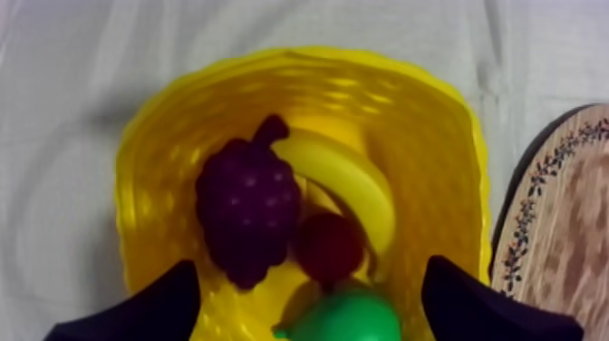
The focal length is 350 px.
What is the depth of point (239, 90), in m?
0.193
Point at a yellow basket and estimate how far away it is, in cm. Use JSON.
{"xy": [439, 145], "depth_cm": 19.4}
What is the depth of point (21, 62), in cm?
28.0
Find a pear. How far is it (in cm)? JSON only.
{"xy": [349, 316], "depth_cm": 22.0}
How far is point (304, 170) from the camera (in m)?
0.246
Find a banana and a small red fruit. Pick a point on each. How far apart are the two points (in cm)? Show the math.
Banana: at (355, 186), depth ≈ 24.3 cm
Small red fruit: at (331, 247), depth ≈ 23.6 cm
Gap across the image ≈ 4.5 cm
Depth gap = 24.3 − 23.6 = 0.7 cm
Straight-line distance = √(gap across the image² + depth gap²) = √(4.5² + 0.7²) = 4.6 cm
